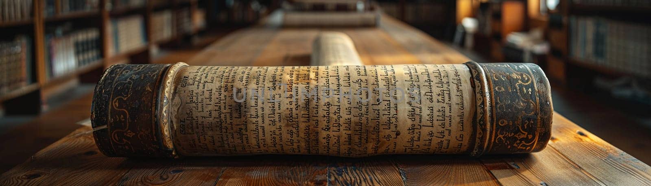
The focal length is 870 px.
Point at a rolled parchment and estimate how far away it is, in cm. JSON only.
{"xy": [322, 110], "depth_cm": 92.7}
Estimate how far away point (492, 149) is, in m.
0.94
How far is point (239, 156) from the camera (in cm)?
97.0
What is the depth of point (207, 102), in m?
0.93
